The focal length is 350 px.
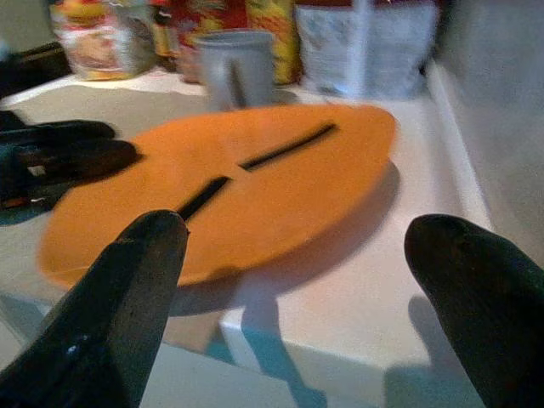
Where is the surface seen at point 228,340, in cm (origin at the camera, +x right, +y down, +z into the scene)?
(-2.1, 6.9, 16.8)

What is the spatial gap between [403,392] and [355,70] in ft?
1.155

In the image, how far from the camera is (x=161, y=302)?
82mm

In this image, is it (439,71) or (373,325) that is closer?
(373,325)

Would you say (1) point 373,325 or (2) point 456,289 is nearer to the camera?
(2) point 456,289

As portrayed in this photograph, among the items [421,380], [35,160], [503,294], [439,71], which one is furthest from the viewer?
[439,71]

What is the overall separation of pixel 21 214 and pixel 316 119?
238 millimetres

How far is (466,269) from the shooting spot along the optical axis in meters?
0.074

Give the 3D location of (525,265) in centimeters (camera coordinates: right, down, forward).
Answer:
(5.0, 1.3, 6.8)

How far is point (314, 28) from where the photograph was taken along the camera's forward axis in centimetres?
39.9

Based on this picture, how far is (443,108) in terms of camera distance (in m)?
0.283

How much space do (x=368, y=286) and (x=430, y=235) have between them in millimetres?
97

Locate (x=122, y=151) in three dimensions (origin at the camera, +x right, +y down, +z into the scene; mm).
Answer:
(-121, -39, 280)

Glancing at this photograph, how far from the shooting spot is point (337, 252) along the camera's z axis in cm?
19.6

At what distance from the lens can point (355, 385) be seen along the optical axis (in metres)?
0.158

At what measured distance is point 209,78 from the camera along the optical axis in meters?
0.347

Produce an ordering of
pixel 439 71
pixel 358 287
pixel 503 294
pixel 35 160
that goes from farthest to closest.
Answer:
pixel 439 71, pixel 35 160, pixel 358 287, pixel 503 294

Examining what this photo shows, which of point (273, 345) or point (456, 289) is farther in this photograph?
point (273, 345)

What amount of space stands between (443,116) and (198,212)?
0.205 meters

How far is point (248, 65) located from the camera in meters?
0.334

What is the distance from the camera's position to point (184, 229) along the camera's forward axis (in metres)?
0.102

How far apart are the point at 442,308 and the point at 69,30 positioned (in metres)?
0.643

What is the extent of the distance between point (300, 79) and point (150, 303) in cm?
43.0
